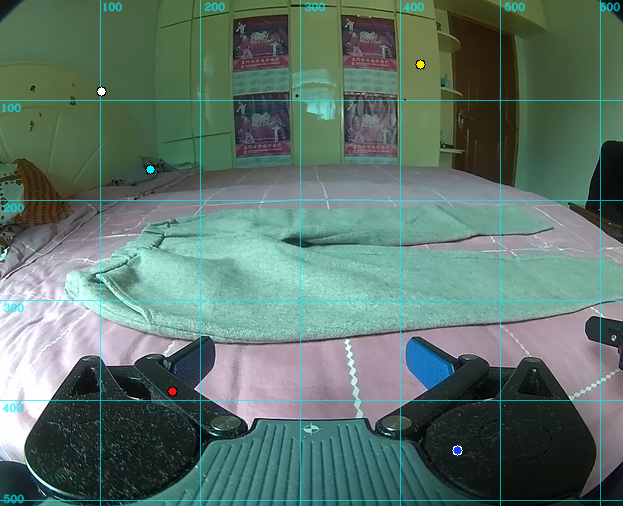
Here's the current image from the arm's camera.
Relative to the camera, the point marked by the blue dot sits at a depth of 48 mm.
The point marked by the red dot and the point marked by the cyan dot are 1454 mm apart.
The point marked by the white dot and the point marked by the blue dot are 1772 mm apart.
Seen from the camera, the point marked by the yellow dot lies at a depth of 1632 mm.
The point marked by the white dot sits 1038 mm from the camera.
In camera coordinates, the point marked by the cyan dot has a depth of 1227 mm.
